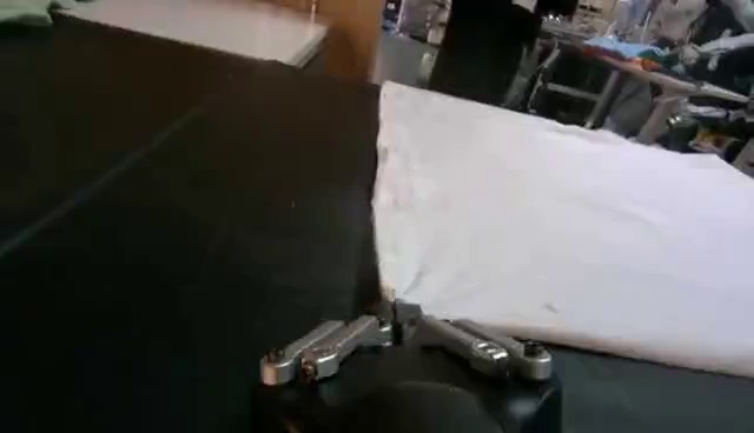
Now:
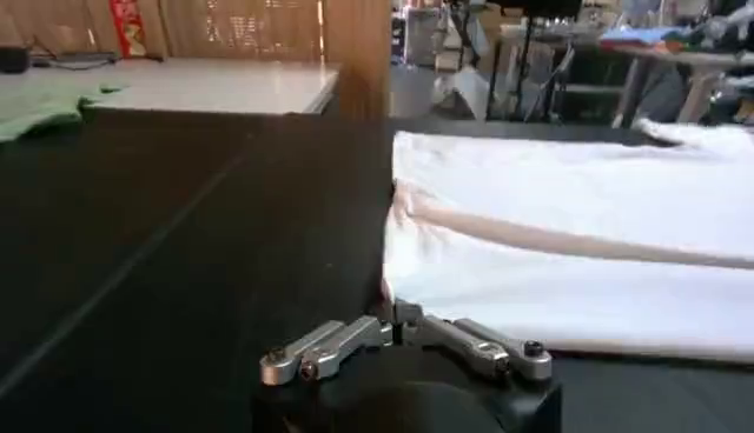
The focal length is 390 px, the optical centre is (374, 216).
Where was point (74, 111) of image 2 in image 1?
[45, 14]
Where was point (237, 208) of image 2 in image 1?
[208, 143]
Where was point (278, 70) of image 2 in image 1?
[265, 12]
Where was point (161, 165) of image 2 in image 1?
[135, 89]
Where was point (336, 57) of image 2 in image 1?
[327, 9]
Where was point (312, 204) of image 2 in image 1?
[281, 151]
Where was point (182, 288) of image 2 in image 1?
[148, 207]
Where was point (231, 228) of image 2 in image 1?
[200, 161]
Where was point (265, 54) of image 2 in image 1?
out of view
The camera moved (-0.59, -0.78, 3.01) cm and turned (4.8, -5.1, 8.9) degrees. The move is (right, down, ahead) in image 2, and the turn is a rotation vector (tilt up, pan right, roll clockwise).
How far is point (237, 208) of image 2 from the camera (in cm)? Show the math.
Same point in image 1: (208, 143)
Lens distortion: small
With the camera's turn undone = (208, 143) rotated by (-4.8, 5.1, -8.9) degrees = (243, 201)
Shift in y = 201 − 208 = -7 px, too small to triangulate
Depth ≈ 35.3 cm
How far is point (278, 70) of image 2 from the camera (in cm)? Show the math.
Same point in image 1: (265, 12)
Lens distortion: small
With the camera's turn undone = (265, 12) rotated by (-4.8, 5.1, -8.9) degrees = (279, 71)
Shift in x = 279 − 278 = 1 px, too small to triangulate
Depth ≈ 103.8 cm
